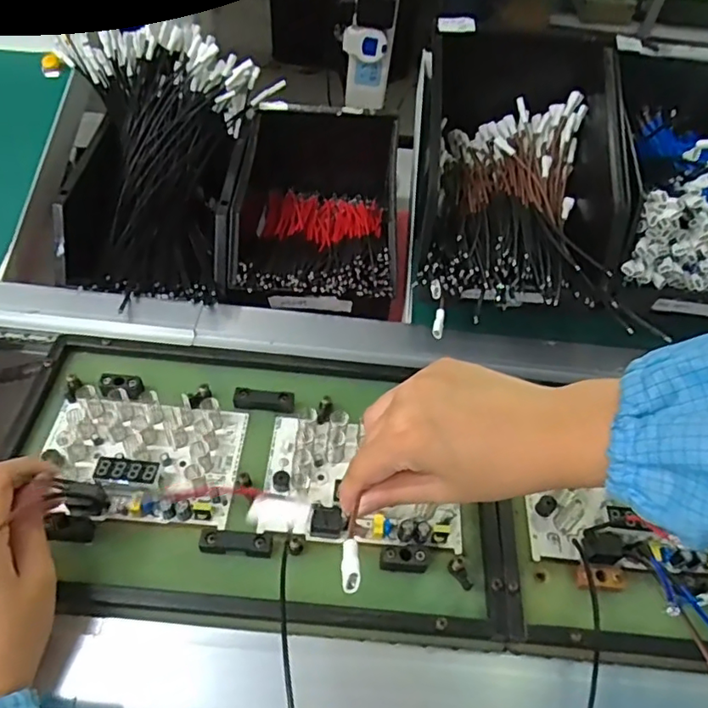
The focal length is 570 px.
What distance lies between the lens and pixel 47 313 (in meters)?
0.47

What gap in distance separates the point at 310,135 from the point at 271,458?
40.4 centimetres

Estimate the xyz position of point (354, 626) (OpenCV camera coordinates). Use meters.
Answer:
(0.000, 0.166, 0.347)

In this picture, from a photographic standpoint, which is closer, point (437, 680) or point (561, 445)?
point (561, 445)

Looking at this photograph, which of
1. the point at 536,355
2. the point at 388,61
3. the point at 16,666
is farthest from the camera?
the point at 388,61

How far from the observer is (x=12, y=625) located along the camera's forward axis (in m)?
0.28

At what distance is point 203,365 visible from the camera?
45.6cm

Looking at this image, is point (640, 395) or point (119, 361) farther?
point (119, 361)

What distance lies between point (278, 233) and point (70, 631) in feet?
1.37

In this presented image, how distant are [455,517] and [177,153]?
18.66 inches

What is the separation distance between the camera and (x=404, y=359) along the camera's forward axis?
479 mm

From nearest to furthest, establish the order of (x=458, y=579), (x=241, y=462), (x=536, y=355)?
(x=458, y=579) → (x=241, y=462) → (x=536, y=355)

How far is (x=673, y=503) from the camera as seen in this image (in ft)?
0.76

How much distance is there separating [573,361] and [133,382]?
356 mm

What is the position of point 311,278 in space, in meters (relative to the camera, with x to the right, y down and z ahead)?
(-0.039, -0.068, 0.512)

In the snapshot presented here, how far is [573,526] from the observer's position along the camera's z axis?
0.40 m

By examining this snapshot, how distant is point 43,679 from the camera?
0.31 meters

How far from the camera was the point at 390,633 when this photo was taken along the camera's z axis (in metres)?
0.35

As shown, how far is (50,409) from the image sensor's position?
1.397 ft

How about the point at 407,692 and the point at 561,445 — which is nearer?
the point at 561,445

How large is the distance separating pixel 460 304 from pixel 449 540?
0.20m

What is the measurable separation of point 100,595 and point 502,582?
0.814 ft

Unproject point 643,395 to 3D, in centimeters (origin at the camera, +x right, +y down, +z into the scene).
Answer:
(12.6, 1.8, 24.9)
